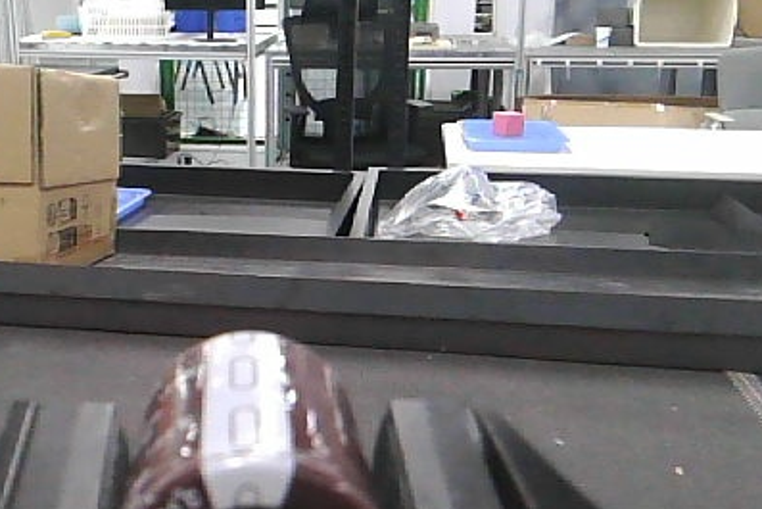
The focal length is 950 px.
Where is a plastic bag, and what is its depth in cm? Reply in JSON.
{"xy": [455, 204], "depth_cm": 158.4}
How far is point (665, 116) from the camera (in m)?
2.795
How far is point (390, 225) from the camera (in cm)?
154.7
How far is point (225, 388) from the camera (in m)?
0.105
